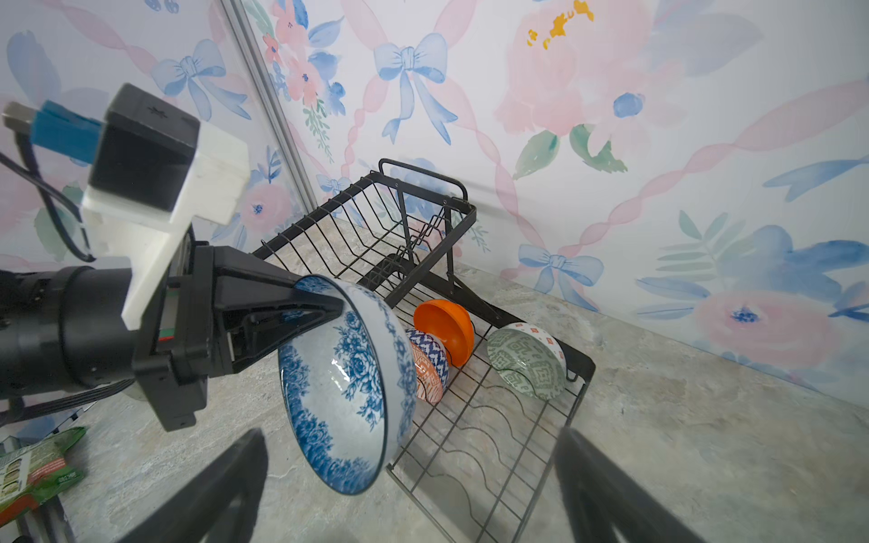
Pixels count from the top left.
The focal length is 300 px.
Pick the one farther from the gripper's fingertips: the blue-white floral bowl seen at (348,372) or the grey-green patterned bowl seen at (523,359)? The grey-green patterned bowl
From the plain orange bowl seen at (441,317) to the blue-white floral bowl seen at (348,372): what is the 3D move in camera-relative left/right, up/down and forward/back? Left: 97 mm, then down: 0 mm, then back: 269 mm
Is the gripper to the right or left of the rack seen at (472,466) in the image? Left
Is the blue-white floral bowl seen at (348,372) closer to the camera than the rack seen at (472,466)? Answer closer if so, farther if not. Closer
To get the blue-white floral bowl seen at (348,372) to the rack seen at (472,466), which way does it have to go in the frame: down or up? Down
